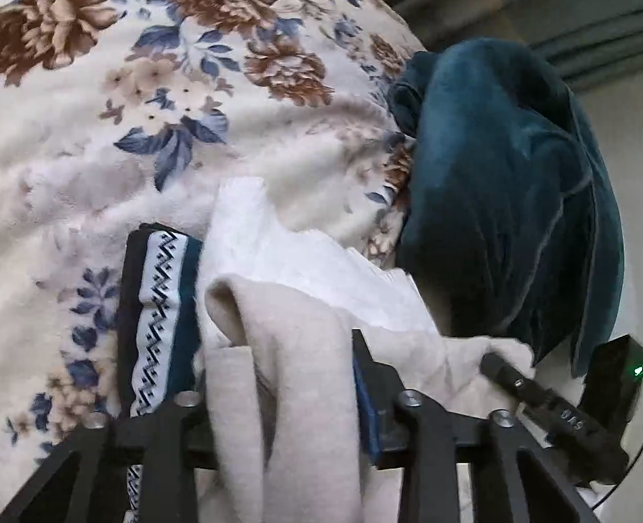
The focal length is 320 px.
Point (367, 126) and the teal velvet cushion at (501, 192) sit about 20.0 cm from each other.
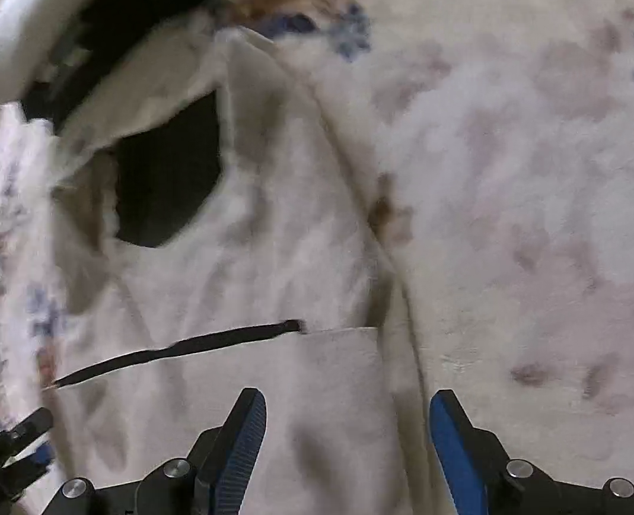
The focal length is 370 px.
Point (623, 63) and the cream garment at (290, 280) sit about 19.9 cm from each other.
